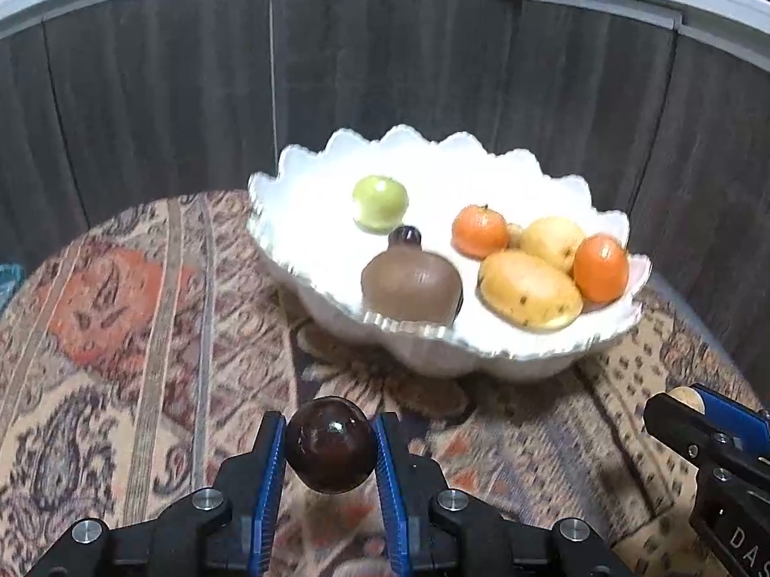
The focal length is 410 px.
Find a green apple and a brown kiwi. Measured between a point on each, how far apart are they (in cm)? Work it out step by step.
Green apple: pixel (378, 201), depth ~ 30.8 cm
Brown kiwi: pixel (411, 284), depth ~ 21.6 cm
Gap across the image ~ 7.4 cm
Depth gap = 30.8 - 21.6 = 9.2 cm
Straight-line distance = sqrt(gap across the image**2 + depth gap**2) = sqrt(7.4**2 + 9.2**2) = 11.8 cm
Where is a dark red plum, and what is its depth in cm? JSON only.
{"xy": [330, 443], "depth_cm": 10.6}
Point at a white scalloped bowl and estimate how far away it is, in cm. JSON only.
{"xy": [307, 182], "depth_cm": 31.9}
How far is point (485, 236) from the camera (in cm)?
29.2
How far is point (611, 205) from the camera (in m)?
0.459
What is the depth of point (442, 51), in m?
0.601
